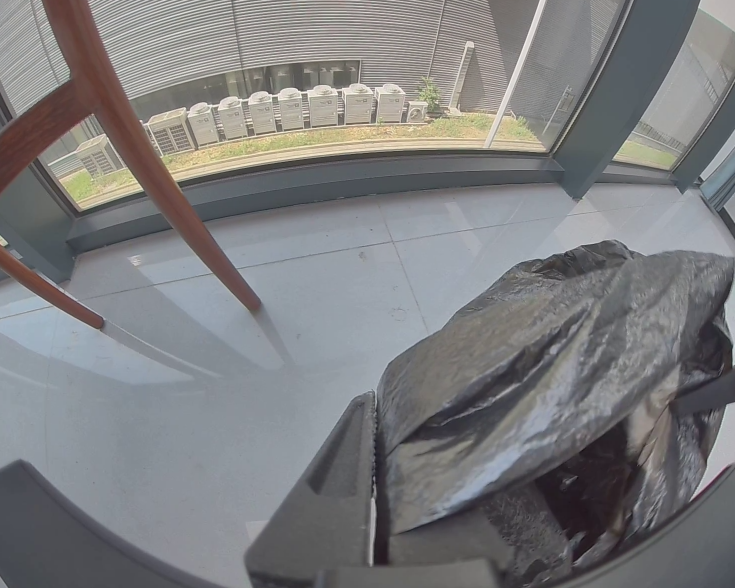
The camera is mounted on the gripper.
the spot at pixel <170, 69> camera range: 0.284 m
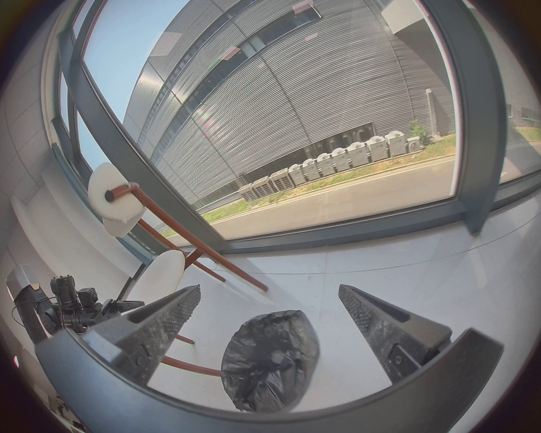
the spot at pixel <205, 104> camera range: 0.440 m
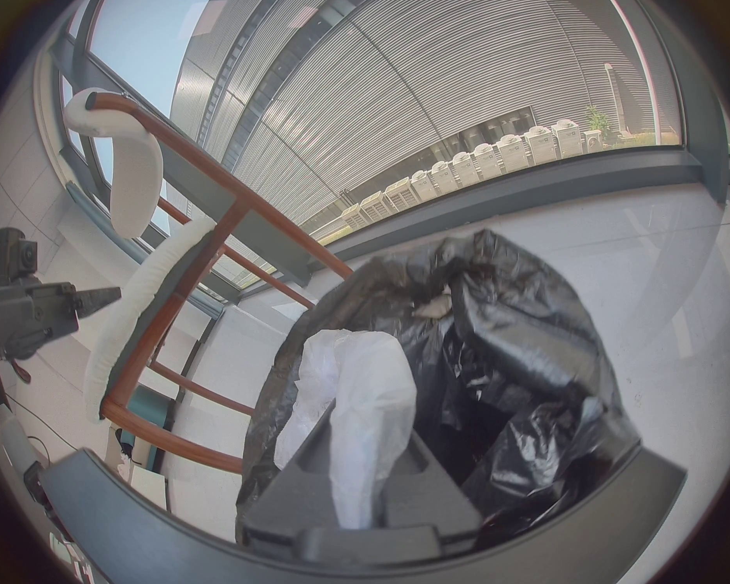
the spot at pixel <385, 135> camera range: 0.441 m
